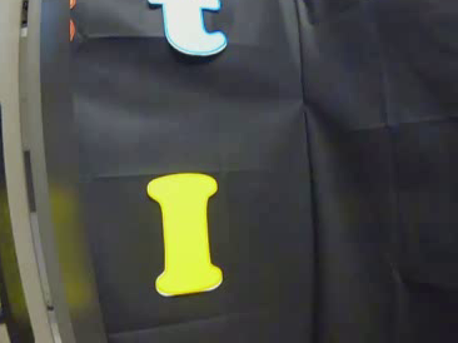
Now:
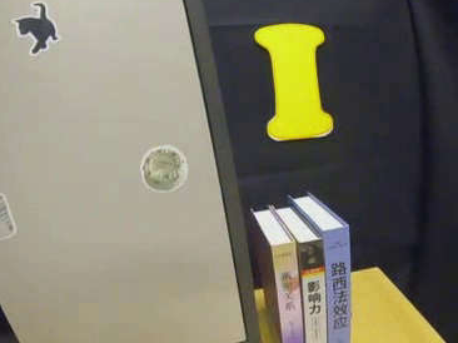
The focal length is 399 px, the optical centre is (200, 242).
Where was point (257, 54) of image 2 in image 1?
[148, 207]
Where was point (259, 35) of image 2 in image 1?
[152, 187]
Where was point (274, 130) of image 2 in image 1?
[163, 286]
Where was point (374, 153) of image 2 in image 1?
[262, 303]
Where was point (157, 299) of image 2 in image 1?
out of view
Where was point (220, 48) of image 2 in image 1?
[110, 200]
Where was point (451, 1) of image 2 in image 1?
[349, 138]
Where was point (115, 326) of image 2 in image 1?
out of view
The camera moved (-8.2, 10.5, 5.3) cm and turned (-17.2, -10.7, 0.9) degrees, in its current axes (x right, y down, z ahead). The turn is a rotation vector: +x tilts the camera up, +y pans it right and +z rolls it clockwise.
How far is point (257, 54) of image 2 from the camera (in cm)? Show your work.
In image 1: (148, 207)
Lens distortion: too large to triangulate
Estimated depth ~ 72.8 cm
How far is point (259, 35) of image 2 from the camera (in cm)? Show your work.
In image 1: (152, 187)
Lens distortion: too large to triangulate
Estimated depth ~ 71.3 cm
